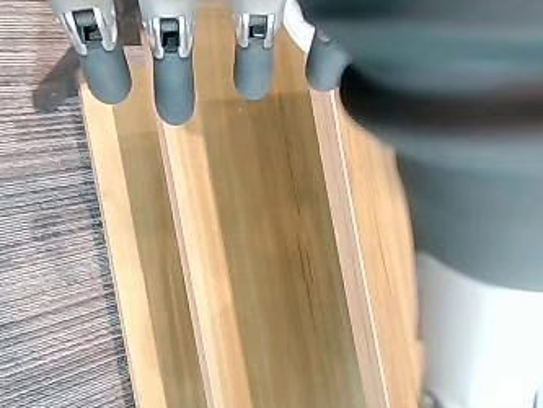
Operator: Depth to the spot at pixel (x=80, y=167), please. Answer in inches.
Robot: approx. 21.8 inches
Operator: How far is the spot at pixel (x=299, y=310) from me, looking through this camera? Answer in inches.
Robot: approx. 15.2 inches
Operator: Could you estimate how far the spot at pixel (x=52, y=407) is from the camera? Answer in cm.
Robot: approx. 52.5 centimeters
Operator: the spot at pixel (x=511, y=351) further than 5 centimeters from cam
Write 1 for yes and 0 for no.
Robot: 1
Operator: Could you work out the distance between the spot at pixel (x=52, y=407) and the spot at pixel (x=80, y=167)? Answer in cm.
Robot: approx. 27.1 centimeters
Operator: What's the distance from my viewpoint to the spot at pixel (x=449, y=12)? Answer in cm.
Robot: approx. 5.0 centimeters
